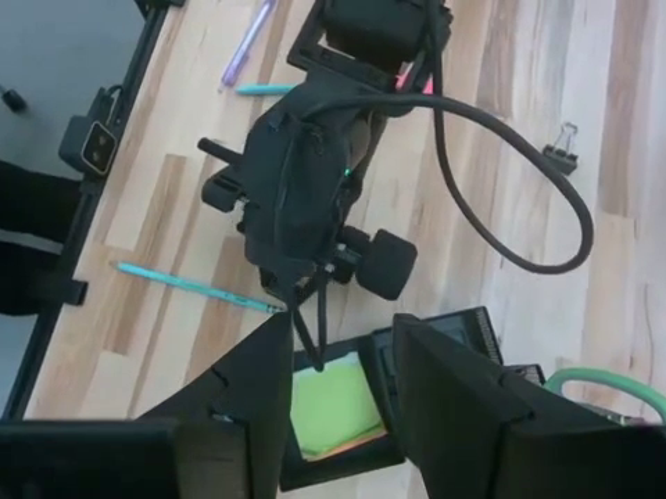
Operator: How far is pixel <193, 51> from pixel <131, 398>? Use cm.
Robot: about 37.9 cm
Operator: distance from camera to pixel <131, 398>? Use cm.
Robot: about 41.2 cm
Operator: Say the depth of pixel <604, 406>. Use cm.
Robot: about 41.8 cm
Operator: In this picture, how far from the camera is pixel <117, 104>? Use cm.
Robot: about 48.3 cm
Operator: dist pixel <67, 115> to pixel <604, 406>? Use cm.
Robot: about 157.8 cm
